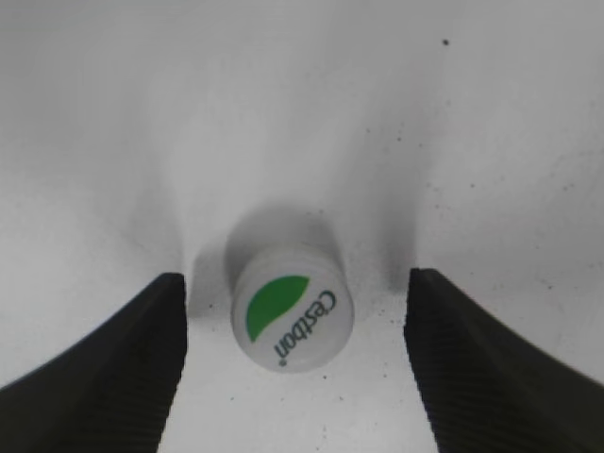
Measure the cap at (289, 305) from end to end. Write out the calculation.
Physical span ≈ 3.2 cm
Opposite edges: (272, 246), (308, 370)
Span in the image = √((308 − 272)² + (370 − 246)²) = 129 px
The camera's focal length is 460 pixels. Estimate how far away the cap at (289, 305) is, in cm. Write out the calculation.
Depth = focal length × physical span / span in the image = 460 × 3.2 / 129 = 11.4 cm
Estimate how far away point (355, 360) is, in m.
0.128
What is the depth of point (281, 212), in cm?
11.6
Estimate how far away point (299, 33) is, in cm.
10.6
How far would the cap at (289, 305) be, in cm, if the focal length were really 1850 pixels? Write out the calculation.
Depth = focal length × physical span / span in the image = 1850 × 3.2 / 129 = 45.9 cm
